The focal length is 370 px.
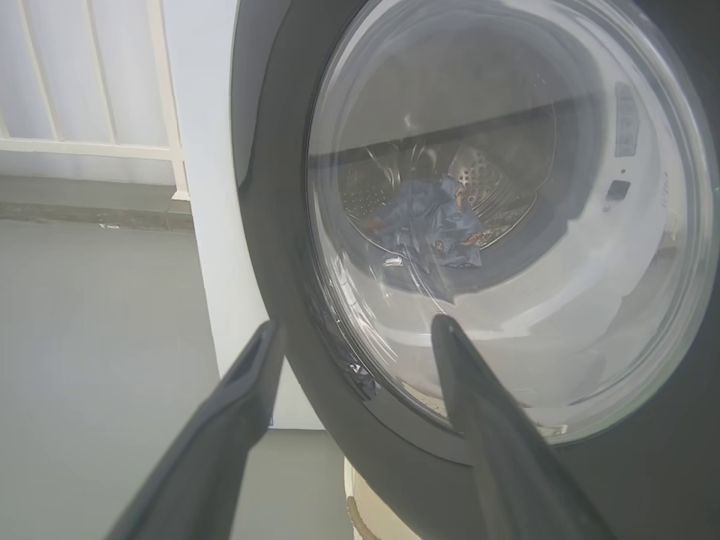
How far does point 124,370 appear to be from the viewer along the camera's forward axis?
0.728 meters

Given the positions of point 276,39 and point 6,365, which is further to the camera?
point 6,365

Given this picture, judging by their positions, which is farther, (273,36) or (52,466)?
(52,466)

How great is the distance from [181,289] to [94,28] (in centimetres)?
80.2

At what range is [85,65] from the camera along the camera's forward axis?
1.115 meters

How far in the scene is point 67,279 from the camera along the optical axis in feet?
3.282

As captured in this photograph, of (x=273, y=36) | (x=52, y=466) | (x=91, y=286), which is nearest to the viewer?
(x=273, y=36)

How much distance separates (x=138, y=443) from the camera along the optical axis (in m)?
0.591

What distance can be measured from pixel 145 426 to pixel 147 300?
0.414 metres

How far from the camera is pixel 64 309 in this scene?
34.87 inches

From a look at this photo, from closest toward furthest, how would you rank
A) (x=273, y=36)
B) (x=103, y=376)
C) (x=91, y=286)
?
1. (x=273, y=36)
2. (x=103, y=376)
3. (x=91, y=286)

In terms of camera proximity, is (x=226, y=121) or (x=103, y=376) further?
(x=103, y=376)

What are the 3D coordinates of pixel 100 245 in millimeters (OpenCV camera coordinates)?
(-825, -77, 1180)

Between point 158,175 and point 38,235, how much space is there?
0.422 metres

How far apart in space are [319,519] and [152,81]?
4.151 feet

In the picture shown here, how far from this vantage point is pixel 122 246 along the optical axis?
1.182 m

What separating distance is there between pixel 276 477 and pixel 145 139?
1.169 metres

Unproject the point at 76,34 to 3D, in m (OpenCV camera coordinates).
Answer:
(-0.817, -0.683, 1.069)

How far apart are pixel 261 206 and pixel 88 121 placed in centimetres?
119.6

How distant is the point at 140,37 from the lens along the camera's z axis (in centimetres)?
107.9

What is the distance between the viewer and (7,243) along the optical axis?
3.746 feet

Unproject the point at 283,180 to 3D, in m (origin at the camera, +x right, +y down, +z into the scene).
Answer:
(-0.075, -0.088, 0.372)

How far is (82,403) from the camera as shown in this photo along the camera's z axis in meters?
0.651
